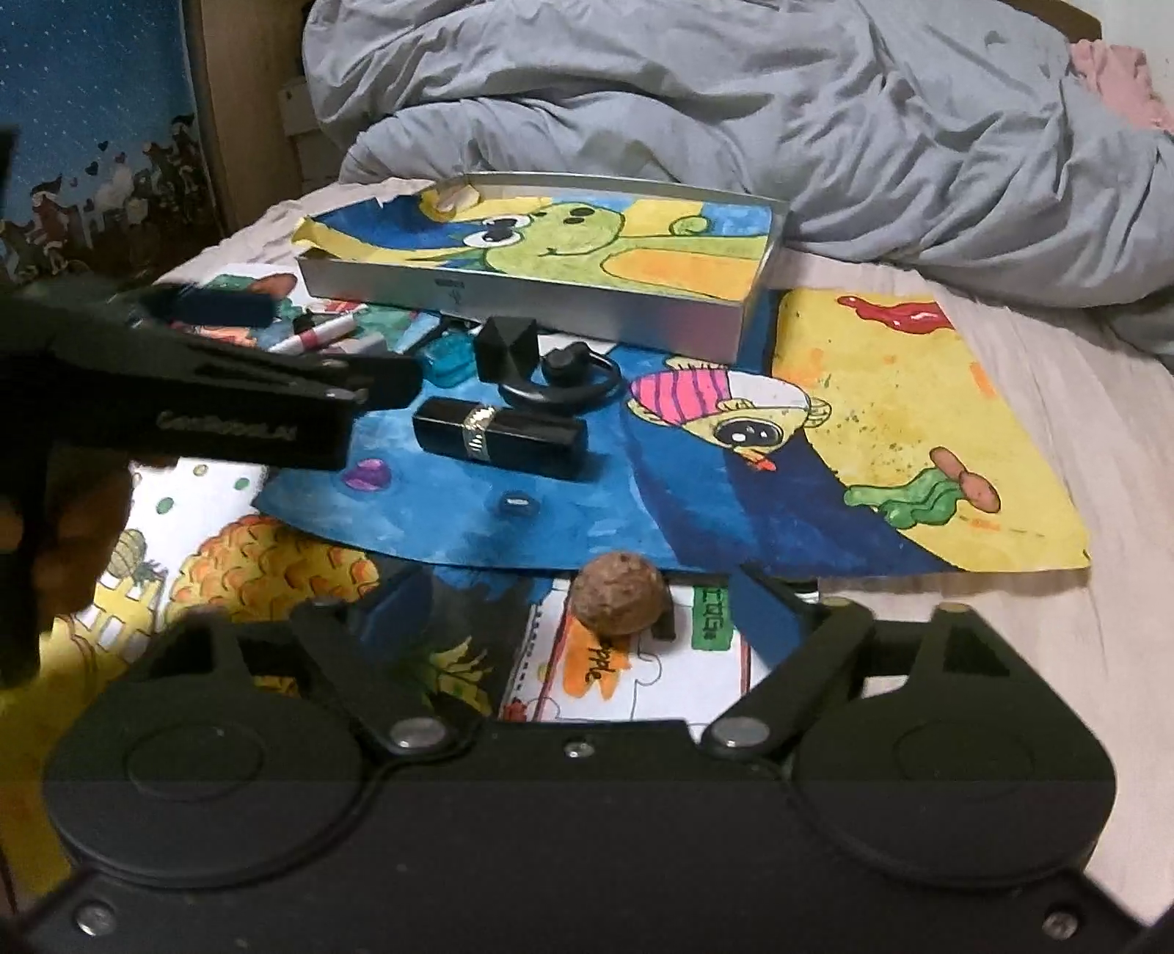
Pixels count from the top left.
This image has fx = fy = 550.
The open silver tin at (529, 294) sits 30.8 centimeters from the camera.
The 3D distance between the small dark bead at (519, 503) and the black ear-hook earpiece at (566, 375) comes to 8.5 centimeters.
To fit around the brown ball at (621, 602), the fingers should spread 2.7 centimeters.
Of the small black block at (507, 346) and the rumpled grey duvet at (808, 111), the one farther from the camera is the rumpled grey duvet.
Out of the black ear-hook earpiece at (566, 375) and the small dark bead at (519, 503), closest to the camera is the small dark bead.
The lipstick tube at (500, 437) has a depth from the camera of 22.7 centimeters.
